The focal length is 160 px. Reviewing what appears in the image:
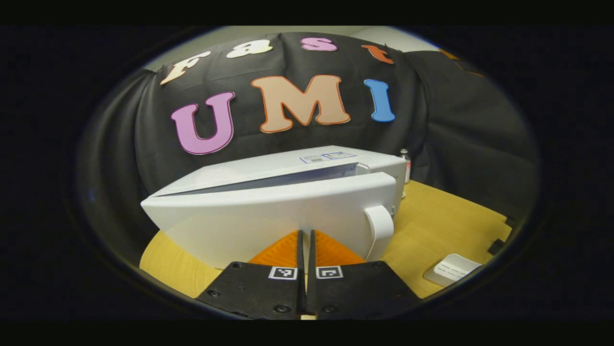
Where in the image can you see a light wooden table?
(446,216)

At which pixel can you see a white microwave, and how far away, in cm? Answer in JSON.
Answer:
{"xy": [268, 216], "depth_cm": 13.4}

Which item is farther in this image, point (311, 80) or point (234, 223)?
point (311, 80)

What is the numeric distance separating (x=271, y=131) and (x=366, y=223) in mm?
506

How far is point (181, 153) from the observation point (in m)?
0.463

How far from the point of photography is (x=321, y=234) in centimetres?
13.2

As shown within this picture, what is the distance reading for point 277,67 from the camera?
18.23 inches

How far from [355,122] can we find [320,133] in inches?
7.06

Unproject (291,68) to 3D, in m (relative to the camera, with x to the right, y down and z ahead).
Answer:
(-0.065, -0.509, 0.476)

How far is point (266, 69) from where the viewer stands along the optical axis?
45.3 centimetres

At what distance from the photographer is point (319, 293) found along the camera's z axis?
0.054 meters

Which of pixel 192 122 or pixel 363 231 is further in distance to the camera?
pixel 192 122

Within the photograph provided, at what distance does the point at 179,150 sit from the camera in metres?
0.455

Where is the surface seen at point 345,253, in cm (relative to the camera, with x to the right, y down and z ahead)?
(2.9, 6.4, 9.9)

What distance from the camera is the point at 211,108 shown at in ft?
1.469

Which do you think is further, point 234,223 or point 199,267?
point 199,267

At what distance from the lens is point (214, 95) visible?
0.431 meters

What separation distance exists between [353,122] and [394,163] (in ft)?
1.646

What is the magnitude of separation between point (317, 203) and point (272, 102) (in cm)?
52.6
